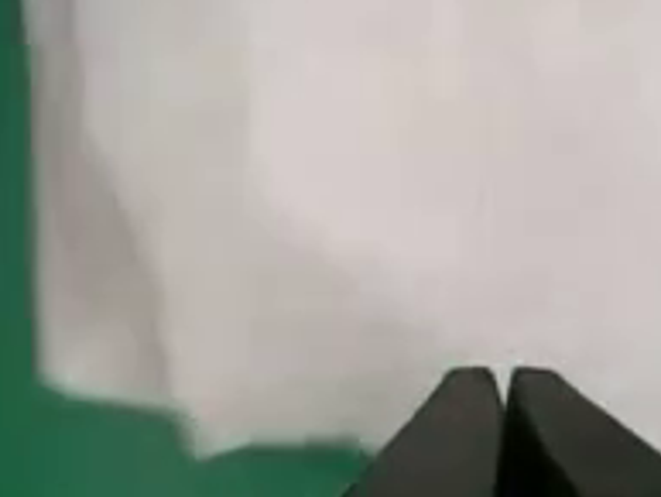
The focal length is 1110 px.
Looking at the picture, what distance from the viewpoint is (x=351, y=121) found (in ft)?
0.797

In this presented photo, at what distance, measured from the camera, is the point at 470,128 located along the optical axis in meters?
0.241

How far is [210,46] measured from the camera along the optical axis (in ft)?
0.804

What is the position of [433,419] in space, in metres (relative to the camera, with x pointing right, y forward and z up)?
(0.009, 0.092, -0.014)

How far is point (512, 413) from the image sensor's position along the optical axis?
0.096m

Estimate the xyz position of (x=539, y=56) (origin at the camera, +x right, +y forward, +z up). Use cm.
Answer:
(4.6, 24.0, 4.2)

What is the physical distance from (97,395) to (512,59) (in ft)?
0.384

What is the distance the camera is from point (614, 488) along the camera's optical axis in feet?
0.257

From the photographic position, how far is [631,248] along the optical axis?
0.239 meters

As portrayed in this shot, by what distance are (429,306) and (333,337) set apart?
22 mm

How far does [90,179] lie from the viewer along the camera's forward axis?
24.7 cm

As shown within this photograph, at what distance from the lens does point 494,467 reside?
8.3cm

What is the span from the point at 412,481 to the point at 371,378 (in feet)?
0.538

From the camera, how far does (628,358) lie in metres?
0.239

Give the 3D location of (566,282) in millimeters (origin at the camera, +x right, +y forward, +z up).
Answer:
(52, 240, -7)

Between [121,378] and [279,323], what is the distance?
0.121ft
